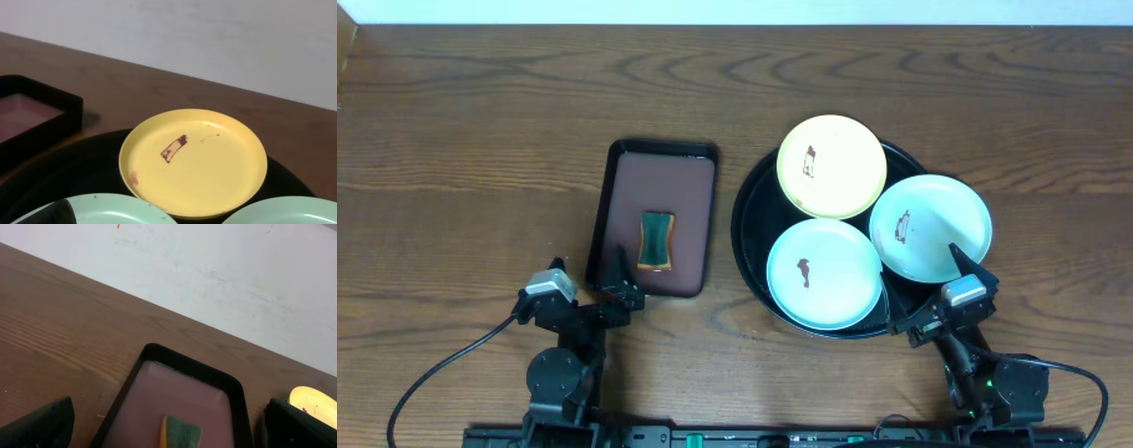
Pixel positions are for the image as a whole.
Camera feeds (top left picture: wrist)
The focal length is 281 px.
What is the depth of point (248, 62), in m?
0.613
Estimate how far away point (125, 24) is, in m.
0.683
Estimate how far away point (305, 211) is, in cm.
29.6
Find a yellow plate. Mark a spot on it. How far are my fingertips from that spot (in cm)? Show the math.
Where the fingertips would meet: at (204, 217), depth ≈ 9.5 cm
Yellow plate: at (193, 161), depth ≈ 36.9 cm
Ahead = object depth − fingertip depth = 36.9 − 9.5 = 27.4 cm
Right of the fingertips ≈ -1.5 cm
Down from the fingertips ≈ 2.6 cm
Distance = √(ahead² + right² + down²) = √(27.4² + (-1.5)² + 2.6²) = 27.6 cm
